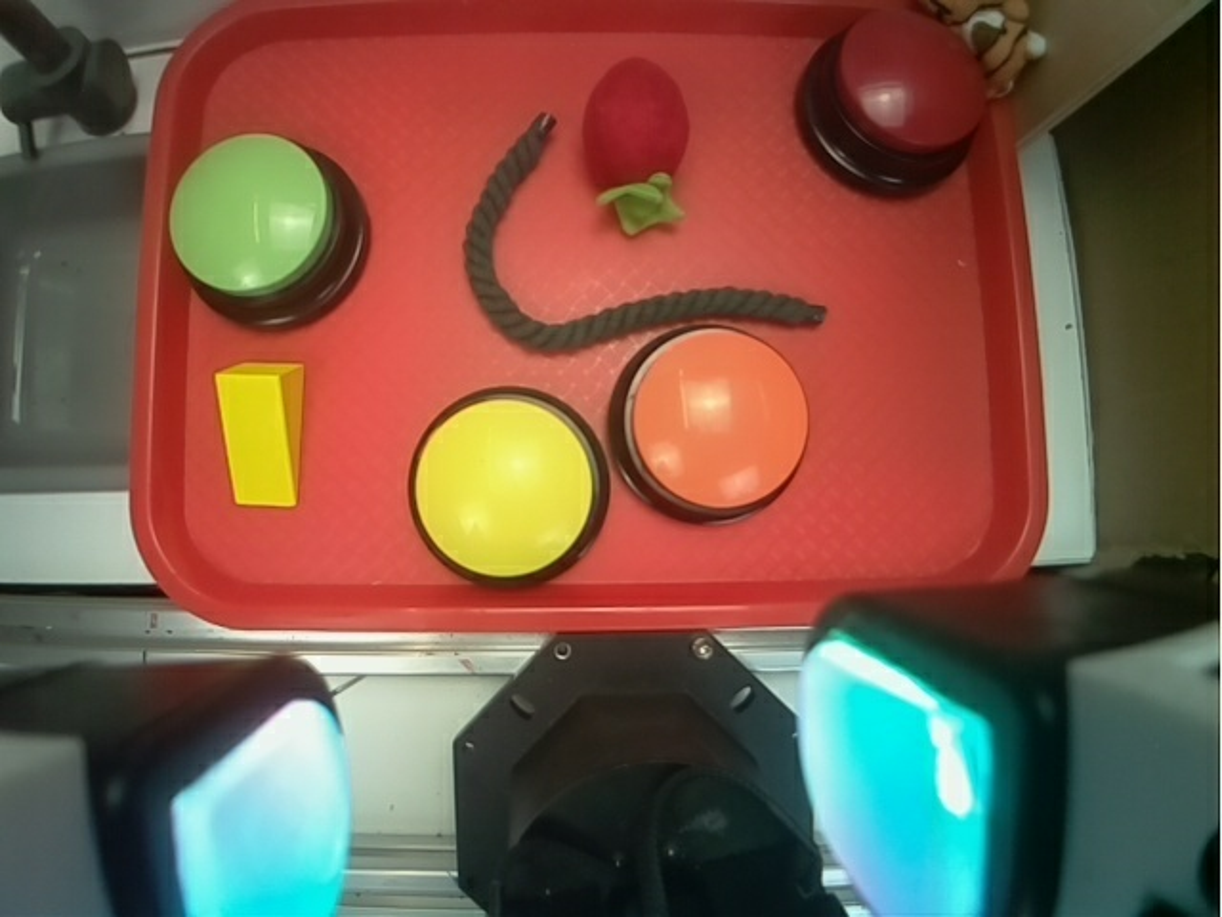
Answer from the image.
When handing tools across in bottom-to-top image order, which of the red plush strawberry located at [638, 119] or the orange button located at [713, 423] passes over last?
The red plush strawberry
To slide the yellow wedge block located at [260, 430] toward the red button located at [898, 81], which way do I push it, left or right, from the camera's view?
Right
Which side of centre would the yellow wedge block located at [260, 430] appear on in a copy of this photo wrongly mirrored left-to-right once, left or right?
Right
